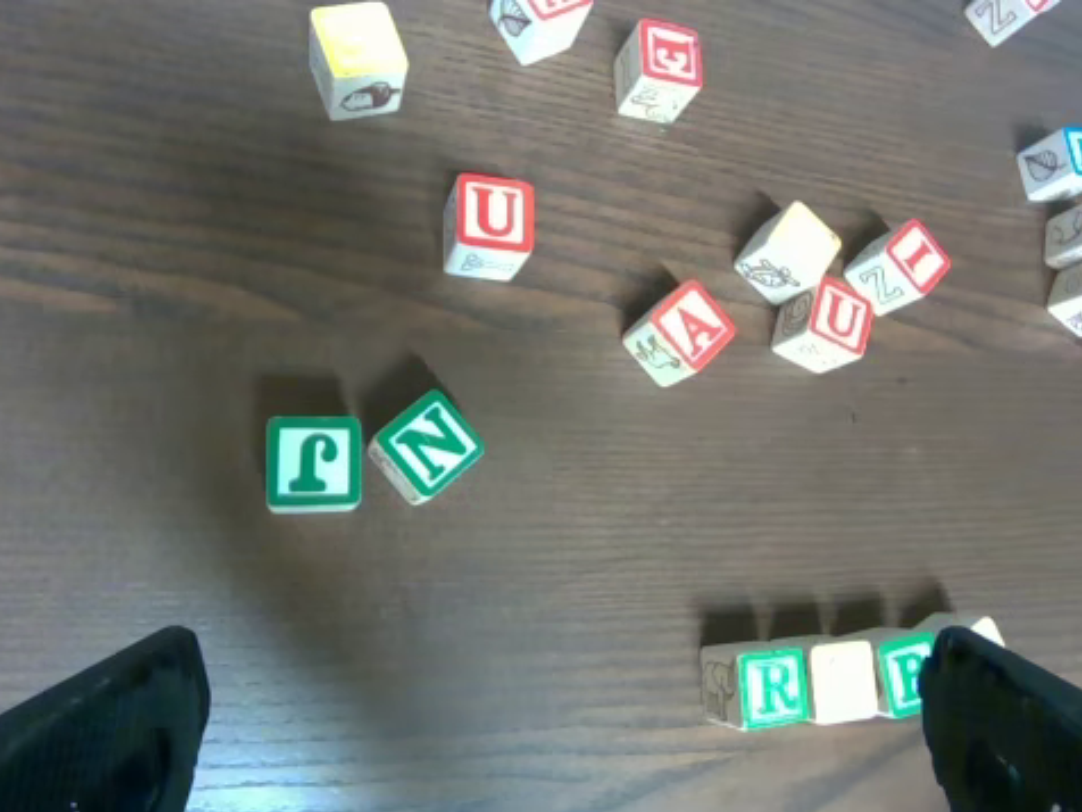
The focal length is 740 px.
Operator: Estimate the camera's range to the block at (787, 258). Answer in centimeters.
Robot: approx. 33.1 centimeters
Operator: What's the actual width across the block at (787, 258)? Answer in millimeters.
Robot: approx. 41 millimeters
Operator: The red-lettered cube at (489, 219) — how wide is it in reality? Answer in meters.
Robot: approx. 0.034 meters
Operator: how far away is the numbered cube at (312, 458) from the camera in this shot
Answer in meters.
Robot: approx. 0.248 meters
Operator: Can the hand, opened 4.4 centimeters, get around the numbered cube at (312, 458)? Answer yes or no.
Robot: yes
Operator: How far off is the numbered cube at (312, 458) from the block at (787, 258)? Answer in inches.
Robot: approx. 8.7 inches
